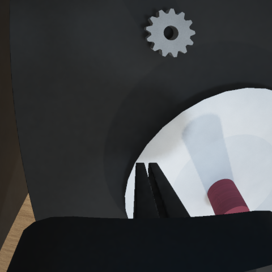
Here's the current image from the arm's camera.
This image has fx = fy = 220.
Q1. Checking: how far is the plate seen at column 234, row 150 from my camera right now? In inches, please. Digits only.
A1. 9.3

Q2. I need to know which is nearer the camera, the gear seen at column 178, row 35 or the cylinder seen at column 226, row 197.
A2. gear

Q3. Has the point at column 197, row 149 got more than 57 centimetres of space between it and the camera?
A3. no

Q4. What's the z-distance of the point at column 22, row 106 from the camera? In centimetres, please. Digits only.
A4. 20.6

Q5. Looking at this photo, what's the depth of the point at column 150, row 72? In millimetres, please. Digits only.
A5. 198

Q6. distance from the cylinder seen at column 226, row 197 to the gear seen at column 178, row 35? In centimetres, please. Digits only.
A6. 17.5

